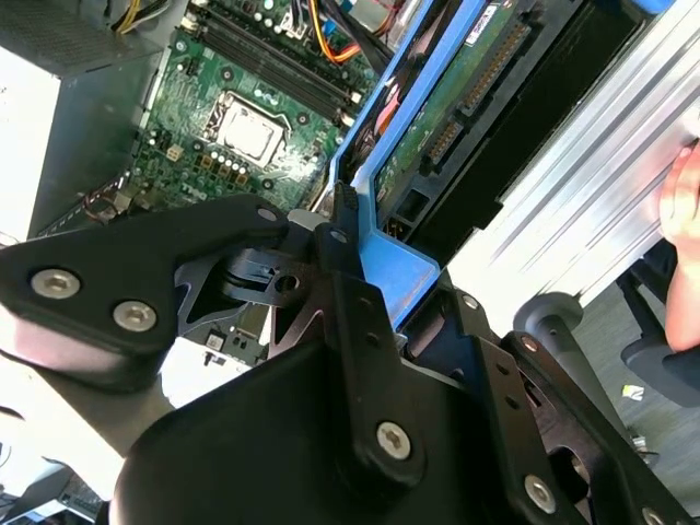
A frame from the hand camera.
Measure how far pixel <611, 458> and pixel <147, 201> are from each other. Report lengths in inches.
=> 17.6 inches.
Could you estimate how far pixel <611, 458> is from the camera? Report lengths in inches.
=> 3.5 inches.
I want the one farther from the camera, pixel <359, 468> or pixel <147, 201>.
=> Pixel <147, 201>.
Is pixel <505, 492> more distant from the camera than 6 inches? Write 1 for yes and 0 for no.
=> 0
